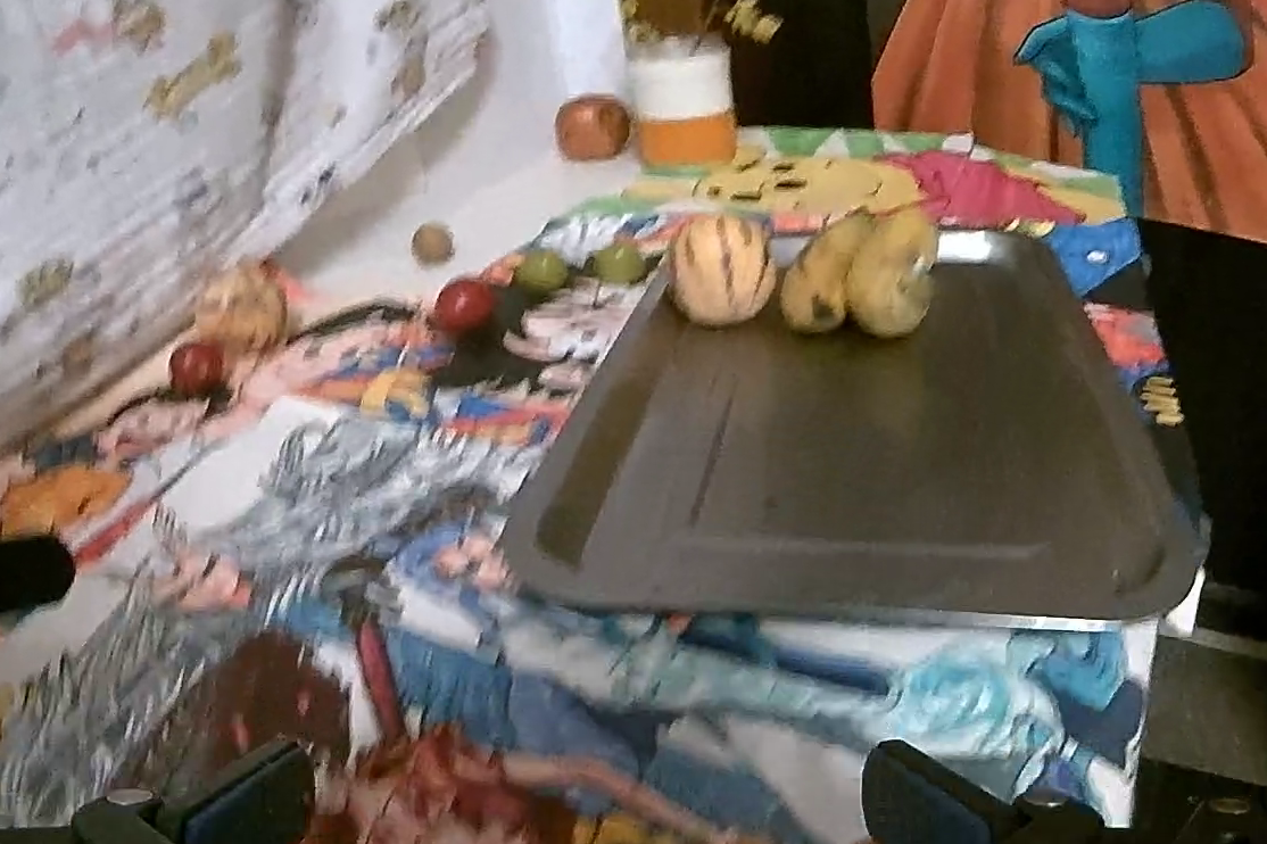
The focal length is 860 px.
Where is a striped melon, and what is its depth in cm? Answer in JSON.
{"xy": [720, 270], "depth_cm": 35.3}
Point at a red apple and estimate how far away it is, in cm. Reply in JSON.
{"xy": [466, 305], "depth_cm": 40.4}
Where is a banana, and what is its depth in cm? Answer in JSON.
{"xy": [891, 270], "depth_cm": 31.5}
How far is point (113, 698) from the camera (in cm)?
22.5
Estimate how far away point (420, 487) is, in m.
0.303
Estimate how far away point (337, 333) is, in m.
0.446
